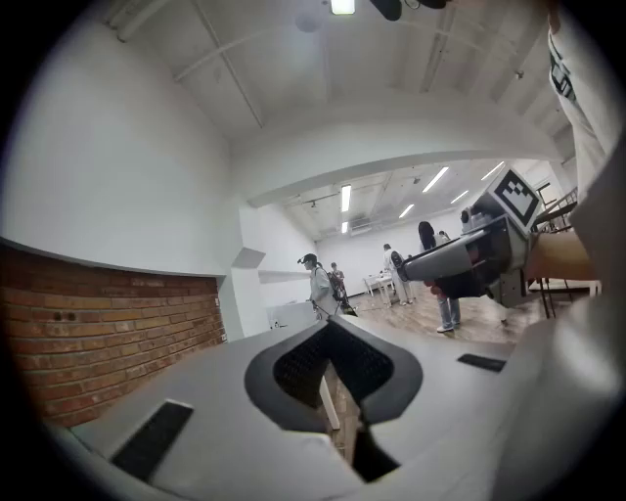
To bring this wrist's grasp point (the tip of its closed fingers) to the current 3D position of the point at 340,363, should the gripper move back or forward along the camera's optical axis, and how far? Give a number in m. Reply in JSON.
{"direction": "back", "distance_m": 0.023}

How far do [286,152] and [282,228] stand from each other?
1621mm

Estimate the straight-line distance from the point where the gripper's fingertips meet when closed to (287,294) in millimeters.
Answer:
2652

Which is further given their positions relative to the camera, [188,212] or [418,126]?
[418,126]

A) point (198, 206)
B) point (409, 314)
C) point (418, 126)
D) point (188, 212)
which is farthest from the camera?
point (409, 314)

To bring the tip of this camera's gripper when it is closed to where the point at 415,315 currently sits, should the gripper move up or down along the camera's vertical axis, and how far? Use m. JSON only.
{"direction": "down", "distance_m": 1.246}

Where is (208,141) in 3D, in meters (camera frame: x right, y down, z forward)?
(-1.137, -1.095, 1.109)

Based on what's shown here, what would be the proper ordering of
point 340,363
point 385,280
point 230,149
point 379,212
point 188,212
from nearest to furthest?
1. point 340,363
2. point 188,212
3. point 230,149
4. point 385,280
5. point 379,212

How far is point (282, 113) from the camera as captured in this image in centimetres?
142.2

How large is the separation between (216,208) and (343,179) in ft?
4.133

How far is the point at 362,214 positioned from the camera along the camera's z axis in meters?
4.923

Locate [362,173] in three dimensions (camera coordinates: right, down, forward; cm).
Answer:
(43.6, -75.7, 138.5)

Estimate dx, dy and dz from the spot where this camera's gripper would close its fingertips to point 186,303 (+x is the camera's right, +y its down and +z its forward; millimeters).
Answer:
(-927, 335, 669)

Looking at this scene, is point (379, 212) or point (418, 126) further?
point (379, 212)

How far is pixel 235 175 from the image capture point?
141.9 centimetres

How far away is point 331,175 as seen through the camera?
1324 mm

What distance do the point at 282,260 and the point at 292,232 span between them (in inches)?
49.50

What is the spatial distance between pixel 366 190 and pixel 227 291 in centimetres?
370.1

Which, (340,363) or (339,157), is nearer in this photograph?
(340,363)

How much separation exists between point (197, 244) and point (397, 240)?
5.241 m

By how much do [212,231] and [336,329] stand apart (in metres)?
1.343

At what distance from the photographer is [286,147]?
136.4 cm

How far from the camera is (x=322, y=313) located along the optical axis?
168.3 centimetres

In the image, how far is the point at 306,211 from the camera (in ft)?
12.643

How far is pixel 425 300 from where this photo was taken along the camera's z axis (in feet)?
9.561

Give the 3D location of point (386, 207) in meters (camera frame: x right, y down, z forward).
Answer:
(2.330, -1.382, 4.777)

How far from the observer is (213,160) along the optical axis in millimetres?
1178
